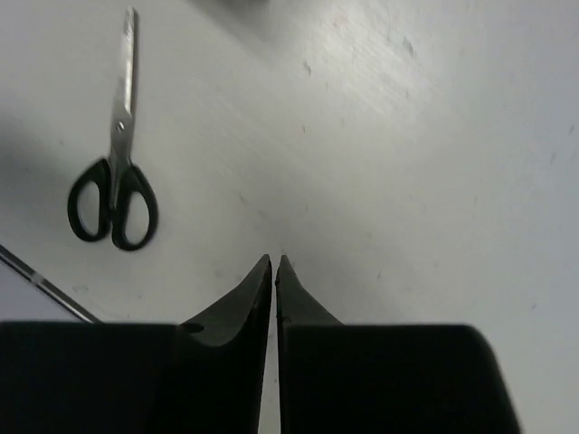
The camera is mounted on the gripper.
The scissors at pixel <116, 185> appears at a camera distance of 24.6 centimetres.
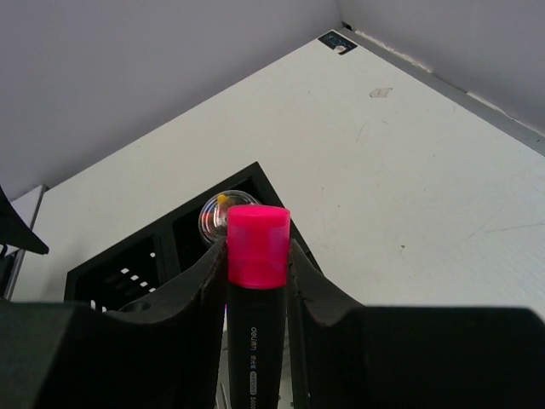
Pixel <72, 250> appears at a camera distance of 53.7 centimetres.
